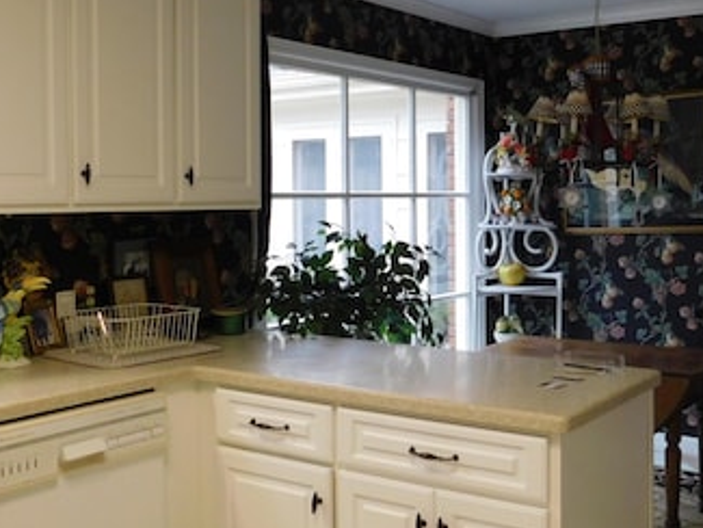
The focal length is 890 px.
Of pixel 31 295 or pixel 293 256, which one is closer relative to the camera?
pixel 31 295

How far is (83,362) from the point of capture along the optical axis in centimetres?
281

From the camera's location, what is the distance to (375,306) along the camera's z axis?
357cm

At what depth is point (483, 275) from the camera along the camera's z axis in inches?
209

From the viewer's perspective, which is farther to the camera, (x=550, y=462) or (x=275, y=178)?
(x=275, y=178)

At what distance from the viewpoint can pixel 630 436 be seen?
2.39 m

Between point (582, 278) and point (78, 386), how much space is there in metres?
3.38

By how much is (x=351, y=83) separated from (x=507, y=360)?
213cm

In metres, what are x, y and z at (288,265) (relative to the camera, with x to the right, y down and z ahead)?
(-0.27, 0.00, 3.92)

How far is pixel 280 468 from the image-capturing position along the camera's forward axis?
8.55 ft

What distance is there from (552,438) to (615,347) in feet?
6.29

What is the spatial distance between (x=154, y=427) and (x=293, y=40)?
1.99 metres

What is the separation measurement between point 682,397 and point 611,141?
1.02m

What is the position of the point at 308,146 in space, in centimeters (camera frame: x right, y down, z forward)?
(-20, -55, 417)

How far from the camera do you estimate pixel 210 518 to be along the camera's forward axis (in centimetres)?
282

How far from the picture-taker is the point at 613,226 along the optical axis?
16.4 ft

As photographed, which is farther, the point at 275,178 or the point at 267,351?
the point at 275,178

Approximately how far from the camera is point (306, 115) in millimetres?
4160

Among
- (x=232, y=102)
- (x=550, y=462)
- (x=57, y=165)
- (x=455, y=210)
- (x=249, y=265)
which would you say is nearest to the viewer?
(x=550, y=462)

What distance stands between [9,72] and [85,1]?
34 cm

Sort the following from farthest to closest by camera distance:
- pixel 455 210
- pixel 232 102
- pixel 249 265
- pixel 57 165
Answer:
pixel 455 210, pixel 249 265, pixel 232 102, pixel 57 165

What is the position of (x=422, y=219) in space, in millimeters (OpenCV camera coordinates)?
(408, -253, 5005)

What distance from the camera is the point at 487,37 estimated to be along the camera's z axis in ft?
17.5
